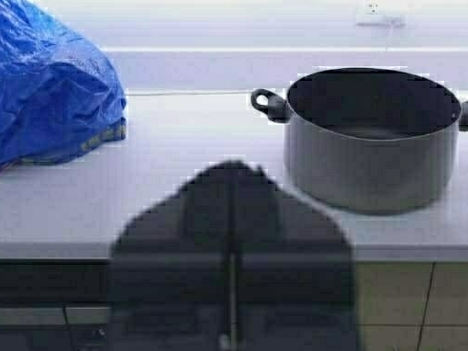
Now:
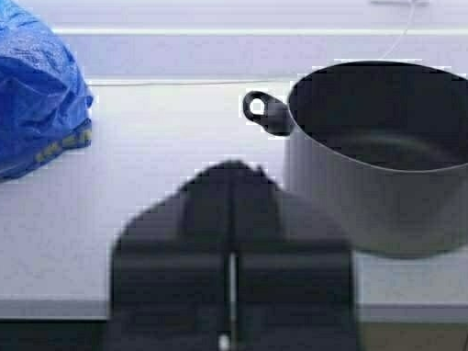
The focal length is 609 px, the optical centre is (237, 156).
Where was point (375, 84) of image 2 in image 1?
[359, 87]
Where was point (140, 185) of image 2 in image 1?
[168, 166]
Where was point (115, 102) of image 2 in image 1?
[143, 107]
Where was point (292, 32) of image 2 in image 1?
[291, 49]
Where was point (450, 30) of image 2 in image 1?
[424, 47]
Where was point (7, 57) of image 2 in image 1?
[64, 62]
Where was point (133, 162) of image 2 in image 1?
[161, 150]
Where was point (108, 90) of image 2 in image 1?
[137, 98]
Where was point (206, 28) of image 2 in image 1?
[219, 47]
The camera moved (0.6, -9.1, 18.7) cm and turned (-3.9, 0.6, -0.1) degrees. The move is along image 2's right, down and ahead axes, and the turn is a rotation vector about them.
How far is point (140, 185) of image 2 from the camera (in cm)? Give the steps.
In image 1: (168, 166)
Lens distortion: small
Corrected for the turn = (168, 166) rotated by (3.9, -0.6, 0.1) degrees = (161, 124)
Parallax in y = 124 − 185 = -61 px
Pixels from centre = 124 − 156 = -32 px
Depth = (focal length × move down − pixels from centre × move ahead) / parallax = (609 × (-9.1) − (-32) × 18.7) / (-61) = (-5541.9 − (-598.4)) / (-61) = -4943.5 / (-61) = 81.0 cm
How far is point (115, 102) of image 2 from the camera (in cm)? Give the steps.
In image 1: (143, 107)
Lens distortion: small
Corrected for the turn = (143, 107) rotated by (3.9, -0.6, 0.1) degrees = (136, 65)
Parallax in y = 65 − 102 = -37 px
Pixels from centre = 65 − 156 = -91 px
Depth = (focal length × move down − pixels from centre × move ahead) / parallax = (609 × (-9.1) − (-91) × 18.7) / (-37) = (-5541.9 − (-1701.7)) / (-37) = -3840.2 / (-37) = 103.8 cm
